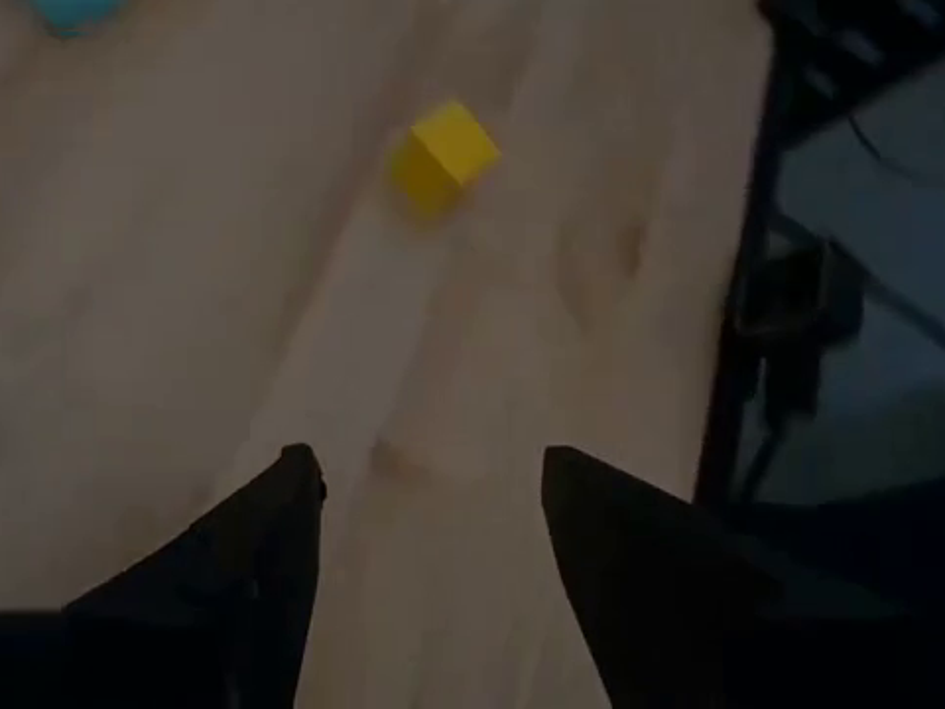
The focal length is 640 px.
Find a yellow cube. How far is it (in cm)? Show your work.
Location: (447, 150)
Opposite edges: (405, 193), (476, 122)
Size in the image = sqrt((476 - 405)^2 + (193 - 122)^2) = 100 px
Physical size ≈ 4.1 cm
Distance from the camera = focal length * physical size / size in the image = 640 * 4.1 / 100 = 26.2 cm
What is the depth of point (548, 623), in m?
0.254
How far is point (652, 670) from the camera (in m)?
0.071
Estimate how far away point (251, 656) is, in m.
0.064
